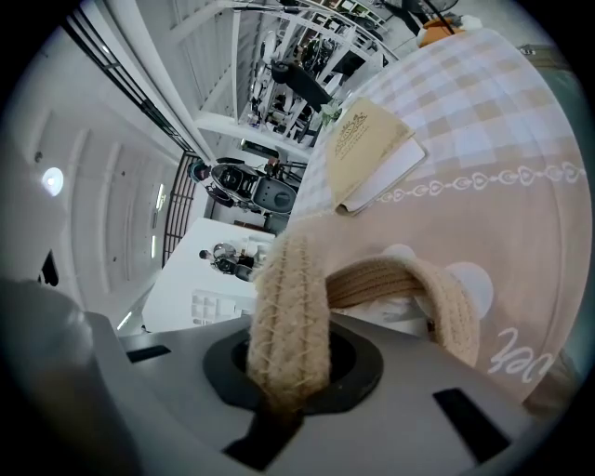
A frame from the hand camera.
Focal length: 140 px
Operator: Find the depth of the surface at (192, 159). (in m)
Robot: 3.54
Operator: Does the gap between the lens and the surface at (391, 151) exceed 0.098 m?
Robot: yes
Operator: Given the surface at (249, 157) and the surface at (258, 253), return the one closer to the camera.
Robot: surface at (258, 253)
